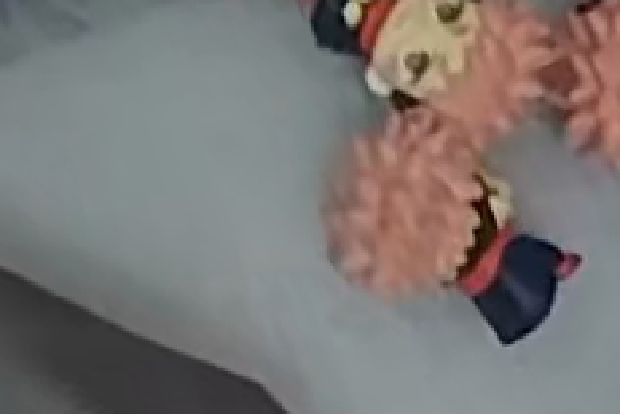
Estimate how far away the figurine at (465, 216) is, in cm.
18.2
